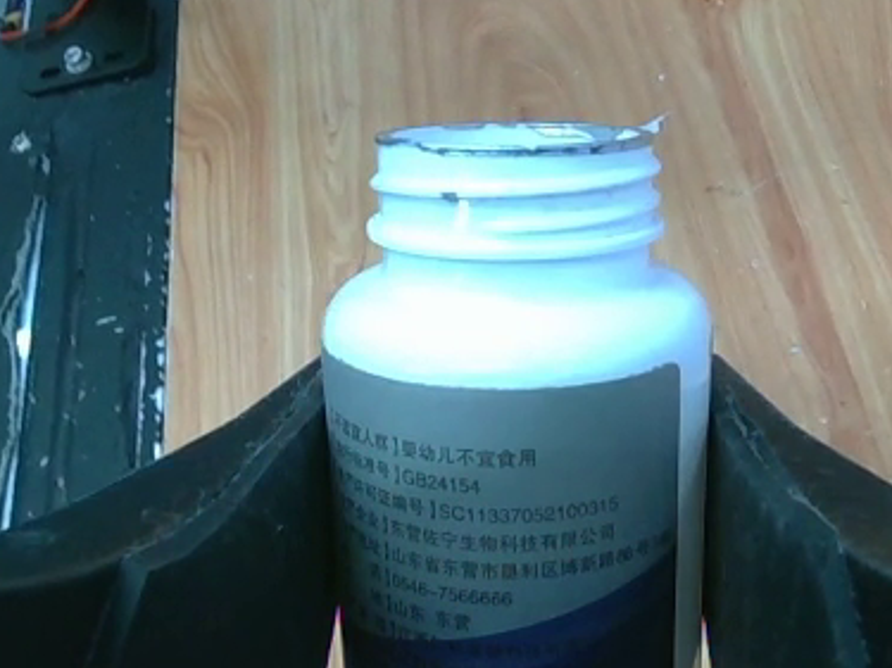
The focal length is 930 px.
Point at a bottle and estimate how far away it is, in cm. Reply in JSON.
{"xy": [517, 364], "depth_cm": 9.7}
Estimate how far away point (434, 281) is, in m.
0.103
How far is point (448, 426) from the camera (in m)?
0.099
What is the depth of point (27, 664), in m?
0.055
